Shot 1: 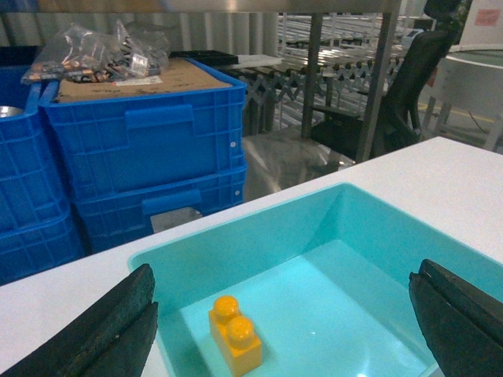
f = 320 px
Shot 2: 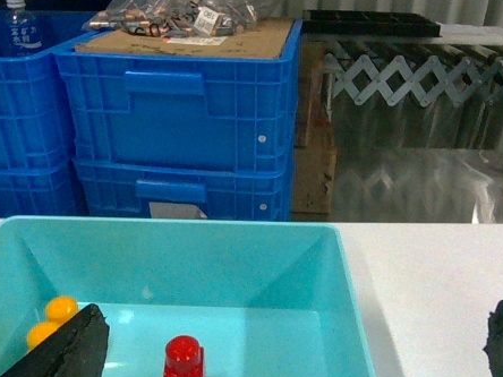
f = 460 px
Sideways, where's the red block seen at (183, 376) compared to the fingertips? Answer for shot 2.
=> 61 mm to the left.
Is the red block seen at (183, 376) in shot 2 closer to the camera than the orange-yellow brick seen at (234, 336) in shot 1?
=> No.
